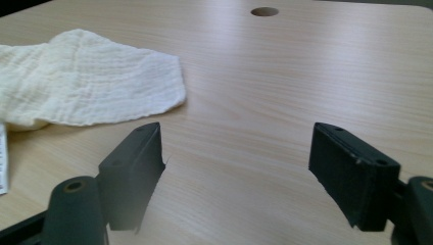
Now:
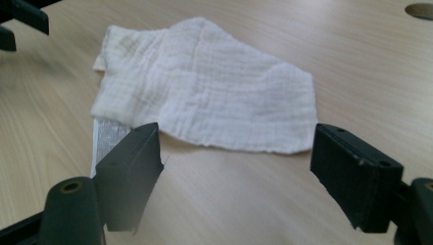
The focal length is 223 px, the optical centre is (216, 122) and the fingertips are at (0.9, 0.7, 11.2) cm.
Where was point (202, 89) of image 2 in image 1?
[85, 84]
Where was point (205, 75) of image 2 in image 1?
[87, 72]
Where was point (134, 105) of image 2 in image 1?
[6, 102]
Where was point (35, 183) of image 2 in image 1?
out of view
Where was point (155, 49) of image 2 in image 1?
[34, 59]
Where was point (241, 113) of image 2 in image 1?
[122, 95]
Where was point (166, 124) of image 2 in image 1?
[46, 112]
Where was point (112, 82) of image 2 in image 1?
out of view
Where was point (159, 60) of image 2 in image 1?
[39, 68]
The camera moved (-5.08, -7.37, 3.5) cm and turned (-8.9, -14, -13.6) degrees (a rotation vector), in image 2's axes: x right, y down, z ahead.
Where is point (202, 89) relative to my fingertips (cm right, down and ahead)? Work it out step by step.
Match in image 1: (85, 84)
Lens distortion: small
Without the rotation = (85, 84) rotated by (8.9, 14, 13.6) degrees = (161, 30)
Parallax in y = 30 - 89 = -59 px
Pixels from centre = 30 - 122 = -92 px
Depth = (focal length * move down - pixels from centre * move ahead) / parallax = (223 * (-7.37) - (-92) * 3.5) / (-59) = (-1643.51 - (-322)) / (-59) = -1321.51 / (-59) = 22.4 cm
Right of the camera = (x - centre x) * depth / focal length = (202 - 216) * 22.4 / 223 = -1.4 cm
Down from the camera = (y - centre y) * depth / focal length = (89 - 122) * 22.4 / 223 = -3.3 cm
Offset = (right, down, depth) - fingertips = (-1.4, -3.3, 22.4) - (0.9, 0.7, 11.2) = (-2.3, -4.0, 11.2) cm
Between the fingers? no
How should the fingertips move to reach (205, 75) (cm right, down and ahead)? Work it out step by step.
Match in image 1: (87, 72)
Lens distortion: small
Without the rotation = (87, 72) rotated by (8.9, 14, 13.6) degrees = (165, 19)
Parallax in y = 19 - 75 = -56 px
Pixels from centre = 19 - 122 = -103 px
Depth = (focal length * move down - pixels from centre * move ahead) / parallax = (223 * (-7.37) - (-103) * 3.5) / (-56) = (-1643.51 - (-360.5)) / (-56) = -1283.01 / (-56) = 22.9 cm
Right of the camera = (x - centre x) * depth / focal length = (205 - 216) * 22.9 / 223 = -1.1 cm
Down from the camera = (y - centre y) * depth / focal length = (75 - 122) * 22.9 / 223 = -4.8 cm
Offset = (right, down, depth) - fingertips = (-1.1, -4.8, 22.9) - (0.9, 0.7, 11.2) = (-2.0, -5.5, 11.7) cm
Between the fingers? no
